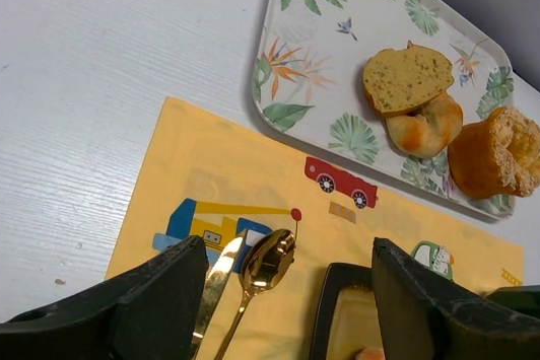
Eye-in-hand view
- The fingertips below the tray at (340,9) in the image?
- Yes.
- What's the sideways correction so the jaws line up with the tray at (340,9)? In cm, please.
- 5.1 centimetres right.
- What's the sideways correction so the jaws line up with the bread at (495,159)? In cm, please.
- 24.4 centimetres right.
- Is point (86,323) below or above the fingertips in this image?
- Below.
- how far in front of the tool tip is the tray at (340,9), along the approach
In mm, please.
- 419 millimetres.
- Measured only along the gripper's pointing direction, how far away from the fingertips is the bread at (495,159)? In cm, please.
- 27.2 centimetres.
